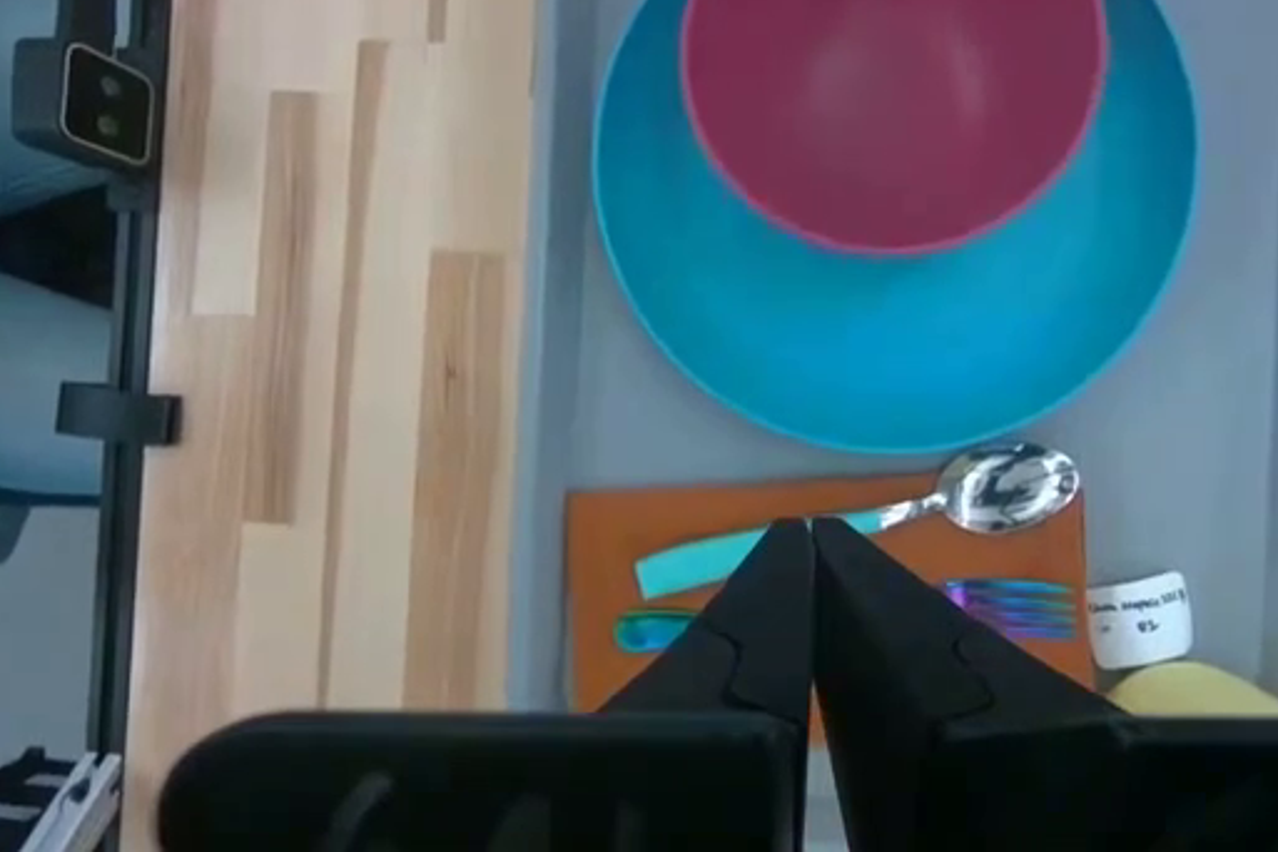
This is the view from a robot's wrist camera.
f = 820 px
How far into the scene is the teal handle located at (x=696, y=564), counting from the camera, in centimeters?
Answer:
36.4 cm
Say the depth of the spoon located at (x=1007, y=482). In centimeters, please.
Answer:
34.7 cm
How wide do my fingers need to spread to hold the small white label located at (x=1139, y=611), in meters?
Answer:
0.044 m
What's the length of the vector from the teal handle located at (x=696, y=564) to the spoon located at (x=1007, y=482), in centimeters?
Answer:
14.0 cm
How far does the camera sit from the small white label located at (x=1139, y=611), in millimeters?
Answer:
355 mm
